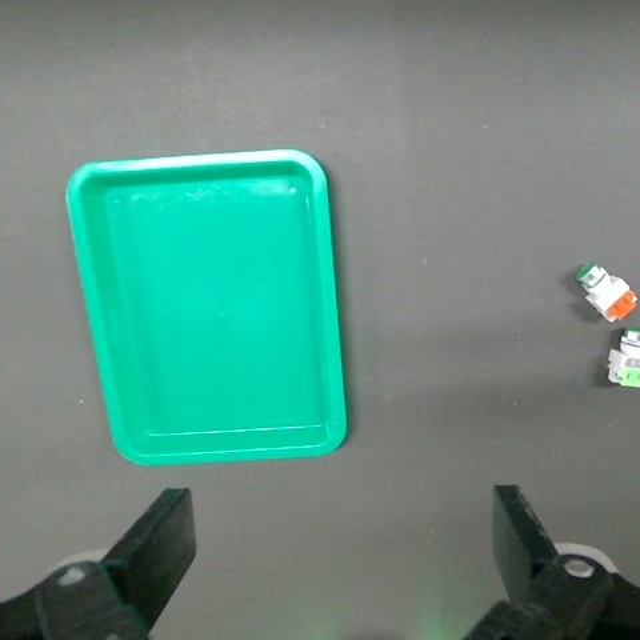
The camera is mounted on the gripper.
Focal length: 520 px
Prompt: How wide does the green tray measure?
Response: approximately 0.266 m

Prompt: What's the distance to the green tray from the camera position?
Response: approximately 0.562 m

